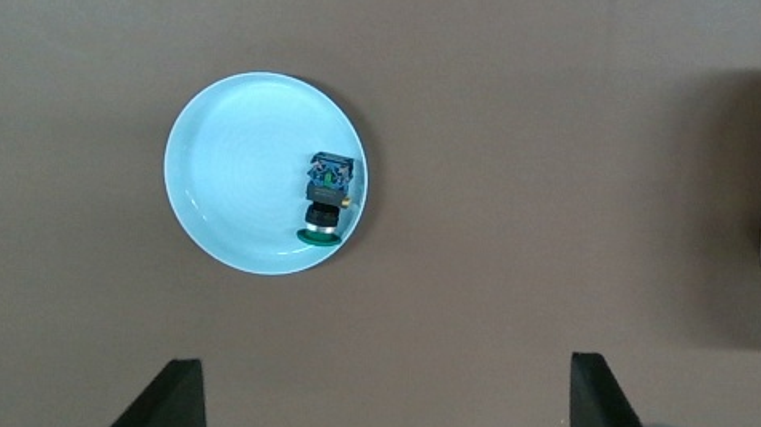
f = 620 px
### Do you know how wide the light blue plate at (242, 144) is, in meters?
My estimate is 0.183 meters.

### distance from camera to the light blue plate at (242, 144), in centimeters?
56.6 centimeters, roughly.

